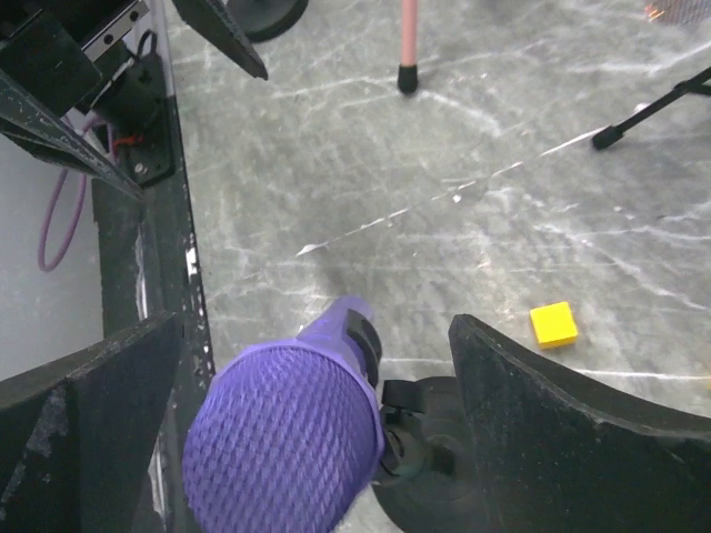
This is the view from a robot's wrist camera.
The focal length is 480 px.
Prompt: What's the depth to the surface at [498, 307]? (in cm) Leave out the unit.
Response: 37.8

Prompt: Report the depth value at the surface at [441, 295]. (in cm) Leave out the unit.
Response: 39.5

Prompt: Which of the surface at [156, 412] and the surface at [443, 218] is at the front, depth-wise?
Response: surface at [156, 412]

